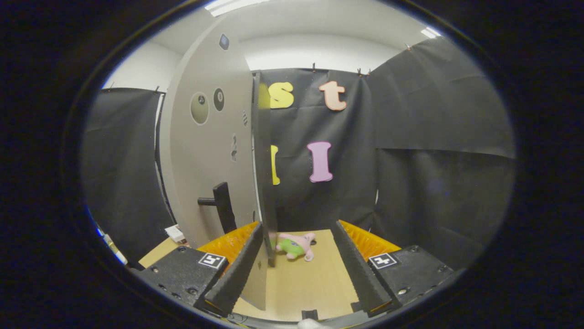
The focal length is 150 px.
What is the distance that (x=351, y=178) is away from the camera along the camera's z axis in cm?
98.8

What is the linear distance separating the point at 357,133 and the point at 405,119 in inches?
14.83

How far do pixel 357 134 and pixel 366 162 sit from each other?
0.769ft

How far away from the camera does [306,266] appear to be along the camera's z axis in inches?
22.70

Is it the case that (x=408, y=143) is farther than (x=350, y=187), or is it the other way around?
(x=350, y=187)

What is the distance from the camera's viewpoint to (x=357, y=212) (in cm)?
101.1

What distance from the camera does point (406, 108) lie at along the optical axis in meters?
0.610

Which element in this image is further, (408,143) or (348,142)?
(348,142)

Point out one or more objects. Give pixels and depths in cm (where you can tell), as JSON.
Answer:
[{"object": "cabinet door", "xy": [207, 151]}, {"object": "plush toy", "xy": [295, 245], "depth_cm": 64.7}]

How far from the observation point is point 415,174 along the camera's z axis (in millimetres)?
645

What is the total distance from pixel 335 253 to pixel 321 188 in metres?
0.521

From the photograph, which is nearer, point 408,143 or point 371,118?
point 408,143

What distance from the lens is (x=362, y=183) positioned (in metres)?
0.984

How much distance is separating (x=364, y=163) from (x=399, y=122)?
16.54 inches

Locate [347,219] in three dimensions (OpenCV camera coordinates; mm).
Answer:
(397, 470, 1024)

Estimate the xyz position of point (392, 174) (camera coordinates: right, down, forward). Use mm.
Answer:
(642, 62, 826)

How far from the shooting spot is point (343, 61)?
0.879 metres

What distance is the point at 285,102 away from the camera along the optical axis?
0.935m
